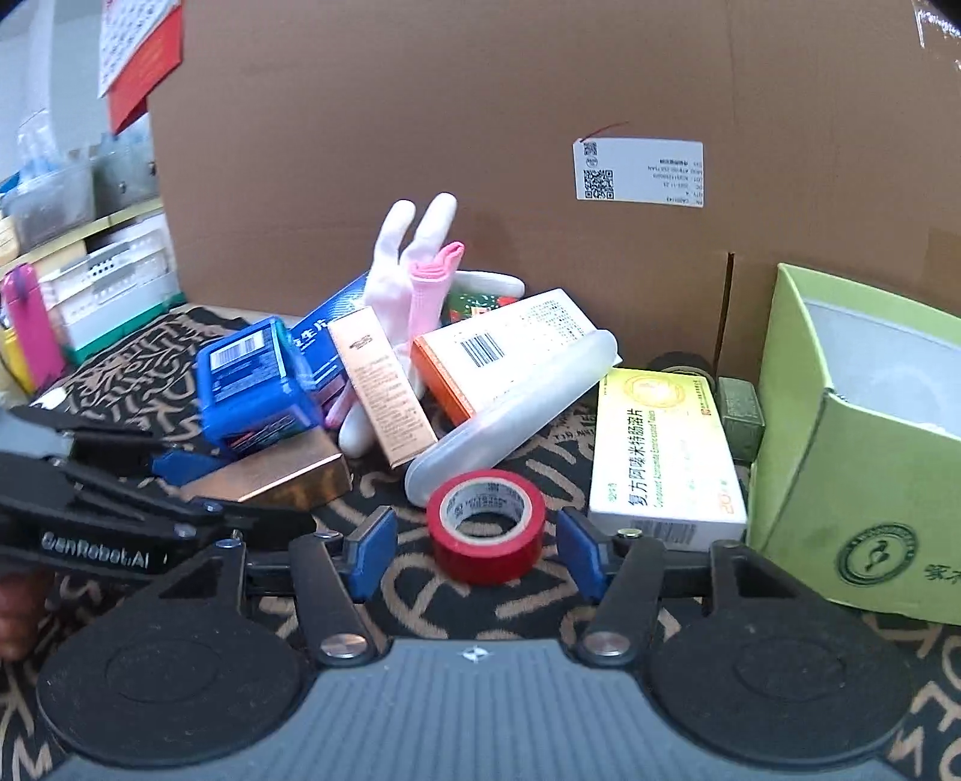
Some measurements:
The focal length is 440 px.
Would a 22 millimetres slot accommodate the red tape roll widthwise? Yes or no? no
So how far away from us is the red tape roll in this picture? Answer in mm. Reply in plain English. The distance from the camera to the red tape roll is 150 millimetres.
